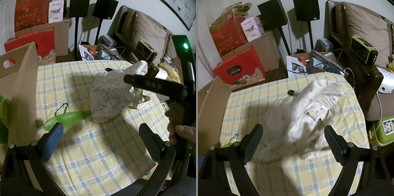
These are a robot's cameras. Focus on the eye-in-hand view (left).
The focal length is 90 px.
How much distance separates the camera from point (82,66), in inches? 13.0 in, roughly.
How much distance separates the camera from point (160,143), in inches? 2.4 in, roughly.
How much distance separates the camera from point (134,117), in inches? 9.6 in, roughly.
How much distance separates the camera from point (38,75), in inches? 10.5 in, roughly.
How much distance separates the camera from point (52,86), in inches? 10.3 in, roughly.
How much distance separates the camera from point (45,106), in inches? 8.7 in, roughly.
